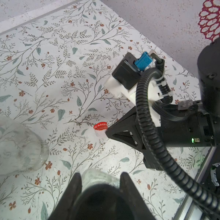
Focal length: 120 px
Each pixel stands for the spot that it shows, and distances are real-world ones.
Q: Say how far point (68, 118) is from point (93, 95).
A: approx. 9.5 centimeters
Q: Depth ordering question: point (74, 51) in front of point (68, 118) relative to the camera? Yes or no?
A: no
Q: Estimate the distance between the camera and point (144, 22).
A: approx. 52.8 centimeters
